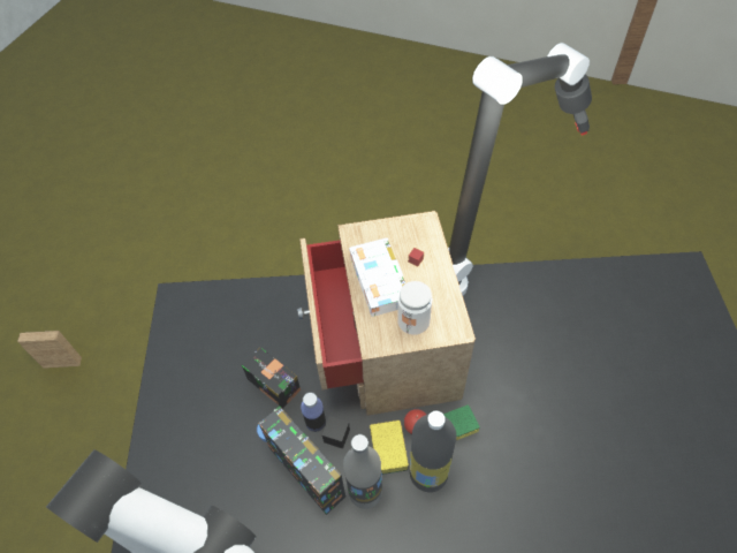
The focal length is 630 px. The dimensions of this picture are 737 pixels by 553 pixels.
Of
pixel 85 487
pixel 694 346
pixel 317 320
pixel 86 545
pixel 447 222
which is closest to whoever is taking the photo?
pixel 85 487

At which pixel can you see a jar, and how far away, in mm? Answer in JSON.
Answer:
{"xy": [415, 308], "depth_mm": 1237}

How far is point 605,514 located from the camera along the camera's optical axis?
1375 millimetres

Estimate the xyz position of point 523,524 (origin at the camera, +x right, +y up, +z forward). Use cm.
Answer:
(33.6, -53.8, 136.8)

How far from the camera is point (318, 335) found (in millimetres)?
1341

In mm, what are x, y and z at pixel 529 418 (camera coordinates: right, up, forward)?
(384, -340, 1507)

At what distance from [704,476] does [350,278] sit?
90.9 centimetres

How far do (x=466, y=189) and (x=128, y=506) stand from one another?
0.923 m

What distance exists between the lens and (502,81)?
1.173 m

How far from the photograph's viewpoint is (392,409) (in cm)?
151.9

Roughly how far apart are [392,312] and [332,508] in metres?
0.455

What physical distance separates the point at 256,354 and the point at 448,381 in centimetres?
47.1

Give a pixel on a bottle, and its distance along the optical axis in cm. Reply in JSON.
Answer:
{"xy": [363, 474], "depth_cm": 123.4}

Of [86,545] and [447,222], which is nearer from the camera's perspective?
[86,545]

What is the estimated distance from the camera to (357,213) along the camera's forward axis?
9.693ft

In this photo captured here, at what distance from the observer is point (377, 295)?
4.382 feet

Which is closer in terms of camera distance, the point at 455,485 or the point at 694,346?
the point at 455,485

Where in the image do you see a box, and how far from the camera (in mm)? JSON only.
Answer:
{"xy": [378, 275], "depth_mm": 1365}

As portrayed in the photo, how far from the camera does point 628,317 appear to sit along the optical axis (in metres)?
1.660

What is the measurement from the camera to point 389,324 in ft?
4.391
